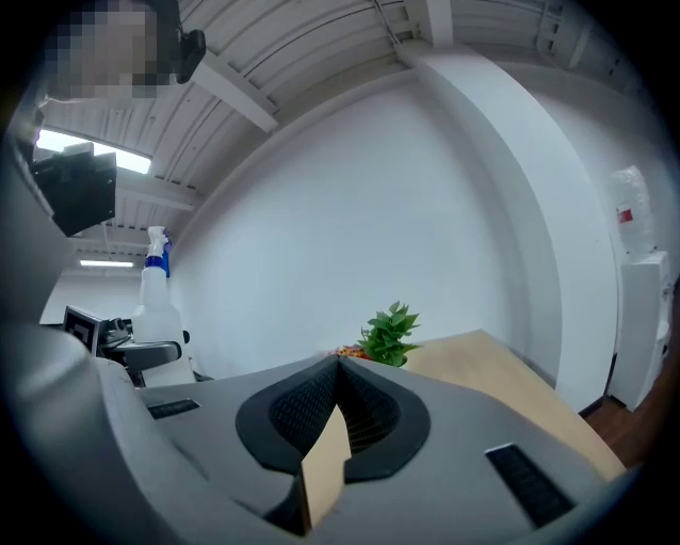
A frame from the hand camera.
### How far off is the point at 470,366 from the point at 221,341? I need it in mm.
2307

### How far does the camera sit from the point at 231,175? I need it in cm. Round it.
139

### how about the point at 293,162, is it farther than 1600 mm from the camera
No

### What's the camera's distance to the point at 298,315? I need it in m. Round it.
1.15

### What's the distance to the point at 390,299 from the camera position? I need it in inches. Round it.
36

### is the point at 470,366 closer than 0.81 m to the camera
Yes

